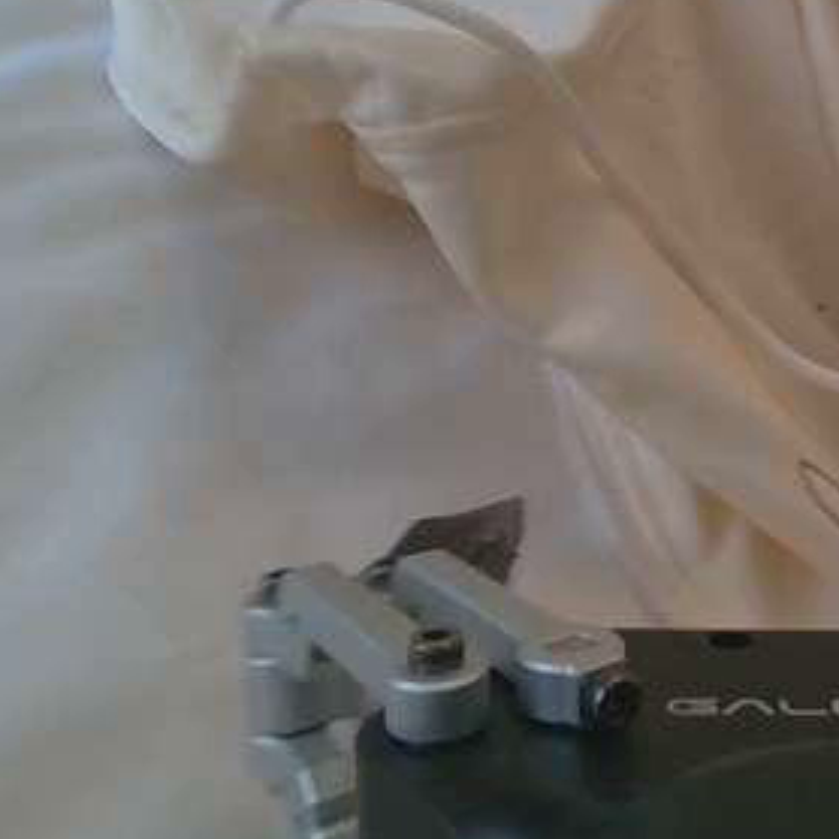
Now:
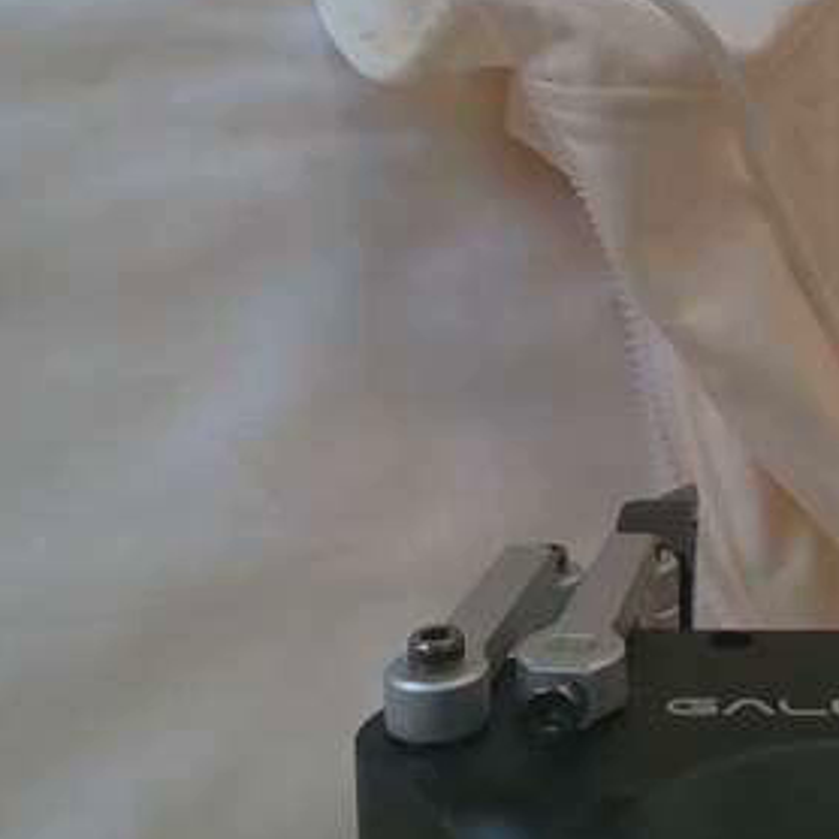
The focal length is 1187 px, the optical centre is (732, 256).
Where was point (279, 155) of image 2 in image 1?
[105, 252]
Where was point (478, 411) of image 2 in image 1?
[364, 469]
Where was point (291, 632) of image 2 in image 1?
[180, 741]
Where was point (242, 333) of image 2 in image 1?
[87, 441]
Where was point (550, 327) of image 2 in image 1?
[432, 368]
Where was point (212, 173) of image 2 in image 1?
[32, 285]
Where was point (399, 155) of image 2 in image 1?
[240, 227]
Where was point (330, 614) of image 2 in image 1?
[223, 712]
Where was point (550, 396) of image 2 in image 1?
[442, 438]
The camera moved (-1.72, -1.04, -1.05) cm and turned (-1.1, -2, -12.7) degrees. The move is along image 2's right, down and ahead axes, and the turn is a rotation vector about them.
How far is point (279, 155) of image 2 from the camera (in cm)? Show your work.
Match in image 1: (105, 252)
Lens distortion: small
Corrected for the turn = (105, 252) rotated by (1.1, 2, 12.7) degrees = (174, 99)
Parallax in x = 174 - 279 = -105 px
Pixels from centre = 174 - 732 = -558 px
Depth = (focal length × move right - pixels from centre × move ahead) / parallax = (1187 × (-1.72) - (-558) × (-1.05)) / (-105) = (-2041.64 - 585.9) / (-105) = -2627.54 / (-105) = 25.0 cm
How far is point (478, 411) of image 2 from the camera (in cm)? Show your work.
Match in image 1: (364, 469)
Lens distortion: small
Corrected for the turn = (364, 469) rotated by (1.1, 2, 12.7) degrees = (375, 363)
Parallax in x = 375 - 478 = -103 px
Pixels from centre = 375 - 732 = -357 px
Depth = (focal length × move right - pixels from centre × move ahead) / parallax = (1187 × (-1.72) - (-357) × (-1.05)) / (-103) = (-2041.64 - 374.85) / (-103) = -2416.49 / (-103) = 23.5 cm
